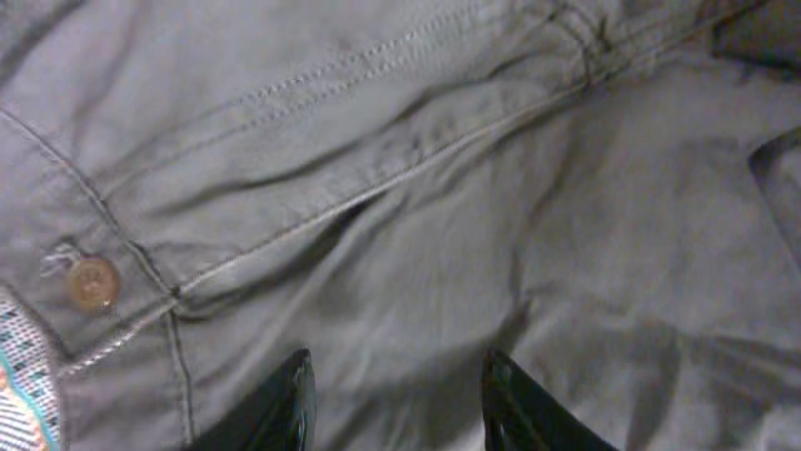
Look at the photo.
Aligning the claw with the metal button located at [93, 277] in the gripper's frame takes 9.8 centimetres left and 0.1 centimetres up.
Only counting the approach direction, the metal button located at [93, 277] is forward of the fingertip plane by 3.7 centimetres.
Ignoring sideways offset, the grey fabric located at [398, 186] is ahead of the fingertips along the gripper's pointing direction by 6.8 centimetres.
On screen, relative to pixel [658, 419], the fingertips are higher.
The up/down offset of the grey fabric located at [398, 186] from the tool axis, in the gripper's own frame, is 2.0 centimetres up.
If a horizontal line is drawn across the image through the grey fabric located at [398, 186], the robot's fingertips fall below it.
